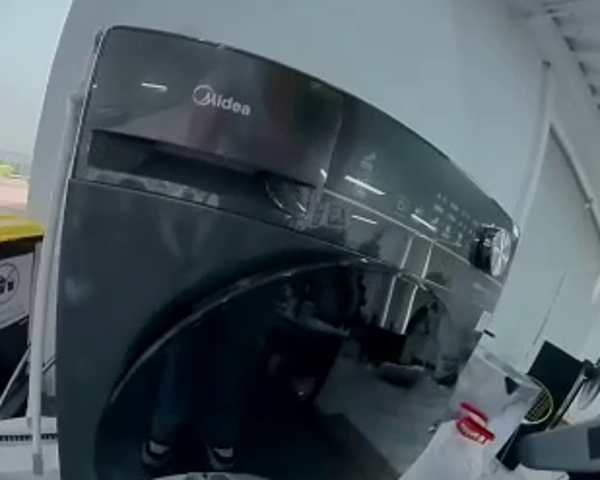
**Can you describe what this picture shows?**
It shows a tilted view of a dark, glossy Midea front-loading washing machine against a pale wall, with reflections in its round door and a clear and red object at the lower right.

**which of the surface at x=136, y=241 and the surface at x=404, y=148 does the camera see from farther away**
surface at x=404, y=148

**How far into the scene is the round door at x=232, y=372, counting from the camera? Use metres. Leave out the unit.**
0.230

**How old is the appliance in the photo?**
I can't tell its age from the photo.

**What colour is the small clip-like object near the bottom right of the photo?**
It is red.

